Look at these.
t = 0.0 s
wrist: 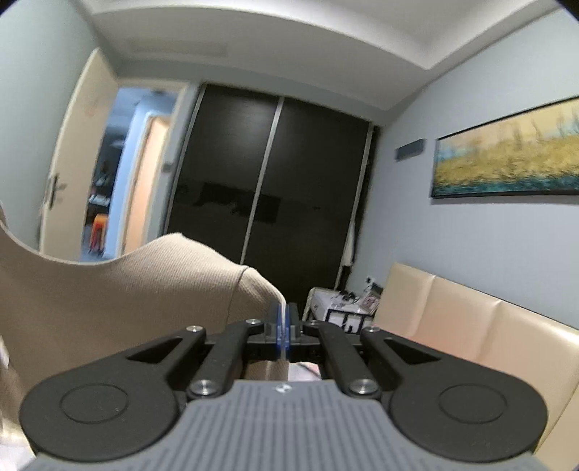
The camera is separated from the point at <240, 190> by 2.21 meters.
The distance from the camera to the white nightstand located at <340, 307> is 1.70 meters.
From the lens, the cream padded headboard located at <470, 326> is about 0.88 meters away.
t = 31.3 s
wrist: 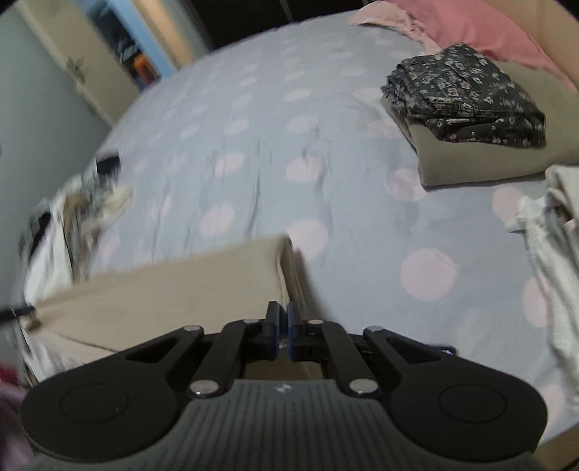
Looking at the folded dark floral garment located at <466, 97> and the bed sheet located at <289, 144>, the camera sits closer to the folded dark floral garment.
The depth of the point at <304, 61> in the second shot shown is 0.72 meters.
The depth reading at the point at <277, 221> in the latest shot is 0.42 meters.
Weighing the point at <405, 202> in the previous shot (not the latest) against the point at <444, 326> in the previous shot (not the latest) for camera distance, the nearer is the point at <444, 326> in the previous shot (not the latest).
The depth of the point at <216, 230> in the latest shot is 0.45 meters.
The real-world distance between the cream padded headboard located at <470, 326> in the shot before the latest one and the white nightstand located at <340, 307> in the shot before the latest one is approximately 0.92 meters.
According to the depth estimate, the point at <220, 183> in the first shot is 2.18 meters from the camera.
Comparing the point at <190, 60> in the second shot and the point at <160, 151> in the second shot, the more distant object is the point at <190, 60> in the second shot.
